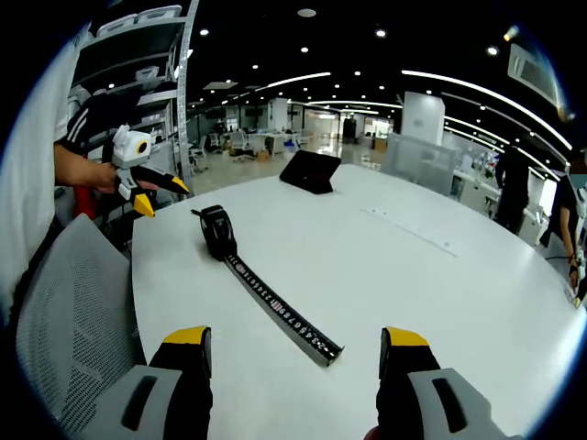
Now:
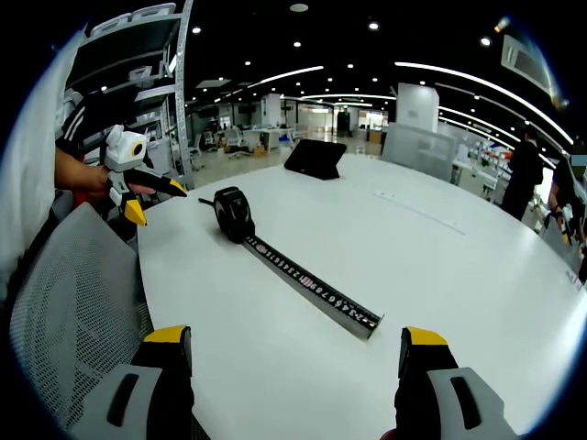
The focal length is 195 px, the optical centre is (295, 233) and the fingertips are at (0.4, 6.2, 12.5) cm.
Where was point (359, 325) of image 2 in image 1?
[320, 354]
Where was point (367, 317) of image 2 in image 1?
[329, 347]
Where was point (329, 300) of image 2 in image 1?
[295, 326]
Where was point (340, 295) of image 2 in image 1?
[305, 322]
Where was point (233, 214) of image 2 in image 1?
[215, 233]
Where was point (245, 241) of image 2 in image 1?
[227, 259]
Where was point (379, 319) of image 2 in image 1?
[340, 350]
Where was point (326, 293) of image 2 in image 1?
[293, 319]
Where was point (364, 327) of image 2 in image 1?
[324, 357]
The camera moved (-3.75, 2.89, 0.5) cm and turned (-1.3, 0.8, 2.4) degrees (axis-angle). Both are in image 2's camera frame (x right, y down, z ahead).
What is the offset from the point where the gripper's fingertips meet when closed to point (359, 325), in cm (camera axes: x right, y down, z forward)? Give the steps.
Match in image 1: (320, 354)
Lens distortion: too large to triangulate
Estimated depth ≈ 17.9 cm
Right of the camera ≈ 6.7 cm
Down from the camera ≈ 9.7 cm
From the fingertips = (right, down, depth) - fingertips = (6.7, 9.7, 17.9) - (0.4, 6.2, 12.5) = (6.3, 3.5, 5.4) cm
Between the fingers? no
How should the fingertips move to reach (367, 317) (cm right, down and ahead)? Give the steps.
Match in image 1: (329, 347)
Lens distortion: too large to triangulate
Estimated depth ≈ 18.3 cm
Right of the camera ≈ 7.7 cm
Down from the camera ≈ 9.0 cm
From the fingertips = (right, down, depth) - fingertips = (7.7, 9.0, 18.3) - (0.4, 6.2, 12.5) = (7.3, 2.8, 5.8) cm
Between the fingers? no
